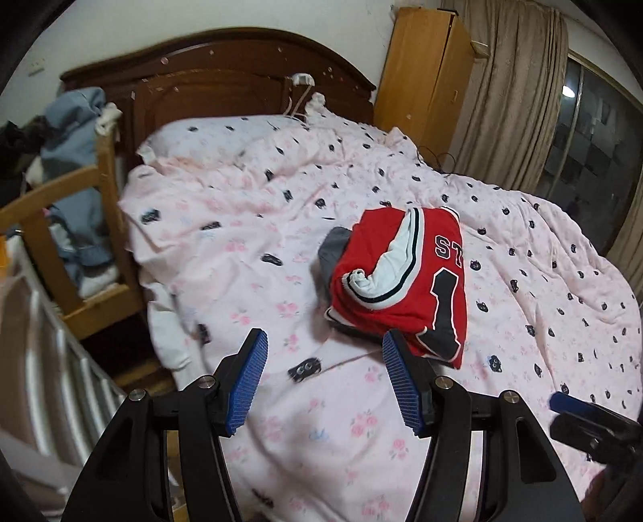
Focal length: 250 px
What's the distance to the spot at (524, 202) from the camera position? The distance from the camera to the spot at (524, 202) is 675 millimeters.
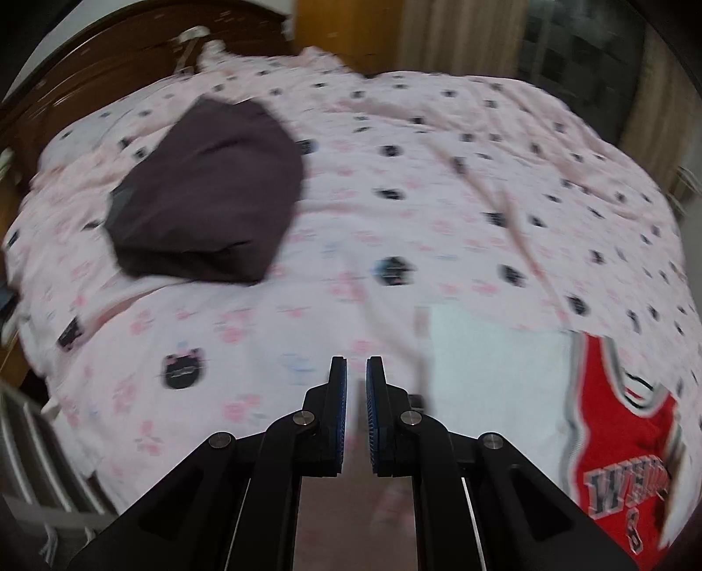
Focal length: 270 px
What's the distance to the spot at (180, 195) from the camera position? The distance from the camera to the spot at (180, 195) is 168 millimeters.
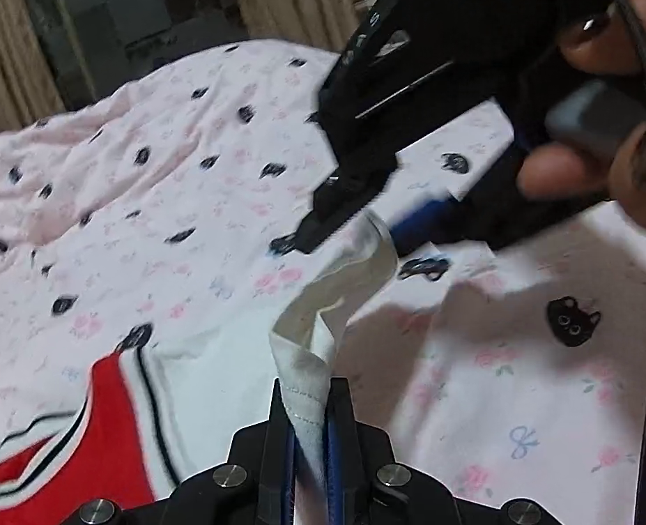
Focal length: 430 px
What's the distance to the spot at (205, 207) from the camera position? The distance from the camera to the spot at (205, 207) is 460 millimeters.
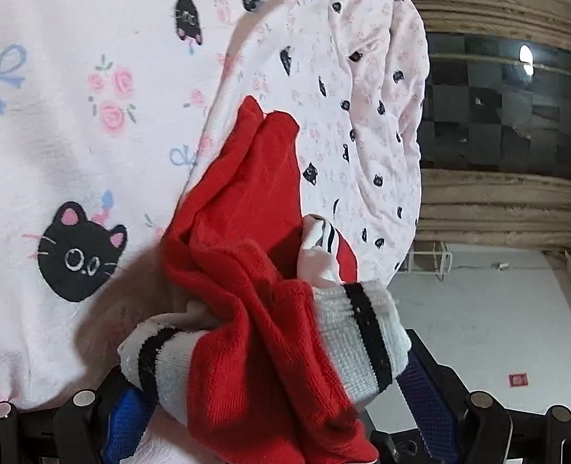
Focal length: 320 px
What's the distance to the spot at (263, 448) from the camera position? The distance from the camera to the spot at (263, 448) is 76 millimeters.
